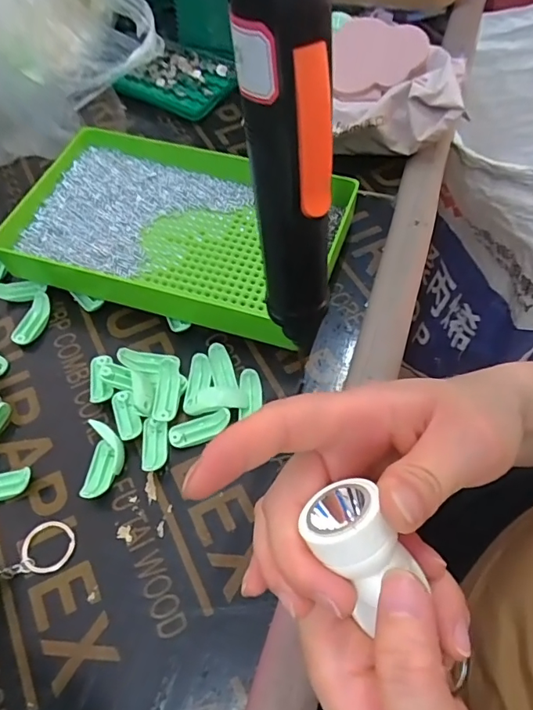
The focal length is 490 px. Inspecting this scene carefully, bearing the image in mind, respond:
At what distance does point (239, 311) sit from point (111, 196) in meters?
0.172

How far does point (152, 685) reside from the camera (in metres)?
0.246

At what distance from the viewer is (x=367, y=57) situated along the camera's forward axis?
1.655ft

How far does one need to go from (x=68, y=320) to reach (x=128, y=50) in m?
0.328

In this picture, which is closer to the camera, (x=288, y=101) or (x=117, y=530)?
(x=288, y=101)

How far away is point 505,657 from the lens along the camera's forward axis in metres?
0.277

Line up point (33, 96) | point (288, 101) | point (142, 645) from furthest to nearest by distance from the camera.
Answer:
point (33, 96) > point (142, 645) > point (288, 101)

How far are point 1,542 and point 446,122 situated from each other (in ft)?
1.448

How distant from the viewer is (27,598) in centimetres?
27.2

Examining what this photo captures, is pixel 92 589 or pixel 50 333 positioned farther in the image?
pixel 50 333

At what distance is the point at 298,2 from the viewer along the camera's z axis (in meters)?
0.162

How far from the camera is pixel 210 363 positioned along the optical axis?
341 mm

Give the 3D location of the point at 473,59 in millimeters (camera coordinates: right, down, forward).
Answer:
(268, -377, 665)

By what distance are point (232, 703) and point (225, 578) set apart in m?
0.061

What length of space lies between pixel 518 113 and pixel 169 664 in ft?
2.569

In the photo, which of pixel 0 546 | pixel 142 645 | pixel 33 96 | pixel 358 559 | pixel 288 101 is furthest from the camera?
pixel 33 96

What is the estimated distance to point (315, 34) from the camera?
0.165m

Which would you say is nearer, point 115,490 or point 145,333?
point 115,490

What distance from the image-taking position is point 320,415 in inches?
6.74

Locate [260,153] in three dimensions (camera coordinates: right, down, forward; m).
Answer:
(-0.002, -0.079, 0.204)

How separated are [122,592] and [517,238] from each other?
0.483 meters

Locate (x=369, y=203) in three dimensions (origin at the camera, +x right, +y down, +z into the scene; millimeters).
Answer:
(89, -129, 437)

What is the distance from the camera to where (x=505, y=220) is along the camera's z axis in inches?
19.80
